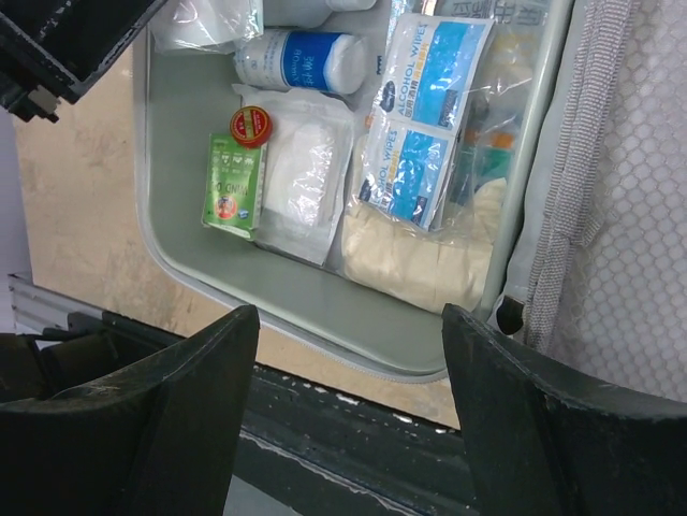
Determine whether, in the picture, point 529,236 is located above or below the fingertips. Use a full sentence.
Point 529,236 appears above the fingertips in the picture.
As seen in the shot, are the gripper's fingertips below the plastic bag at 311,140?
Yes.
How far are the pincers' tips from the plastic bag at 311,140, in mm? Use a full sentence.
From the fingertips, the distance to the plastic bag at 311,140 comes to 136 mm.
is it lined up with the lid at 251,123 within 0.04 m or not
no
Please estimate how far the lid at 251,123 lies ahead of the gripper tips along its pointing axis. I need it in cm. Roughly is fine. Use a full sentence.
In the gripper's forward direction, the gap from the tips to the lid at 251,123 measures 15 cm.
